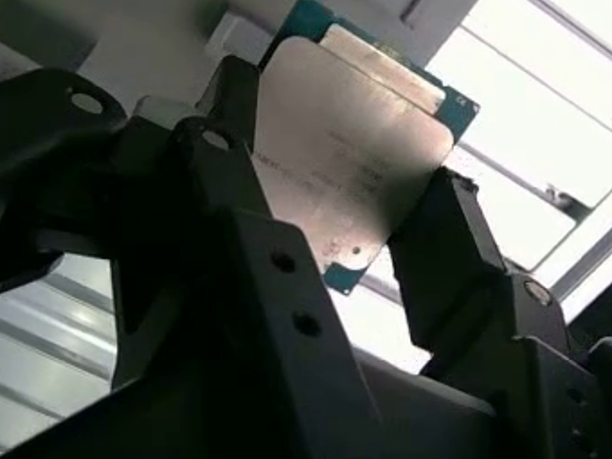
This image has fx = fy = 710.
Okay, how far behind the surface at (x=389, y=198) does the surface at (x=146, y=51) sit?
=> Roughly 11.0 cm farther from the camera.
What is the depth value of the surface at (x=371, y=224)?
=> It's roughly 15.3 cm from the lens.
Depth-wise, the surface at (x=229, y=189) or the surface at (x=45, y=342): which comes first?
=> I'd say the surface at (x=229, y=189).
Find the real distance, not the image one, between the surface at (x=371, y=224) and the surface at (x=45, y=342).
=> The distance is about 24.6 cm.
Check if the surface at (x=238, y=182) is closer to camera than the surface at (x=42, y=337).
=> Yes.
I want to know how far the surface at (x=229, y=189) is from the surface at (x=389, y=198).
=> I'd say 6.0 cm.
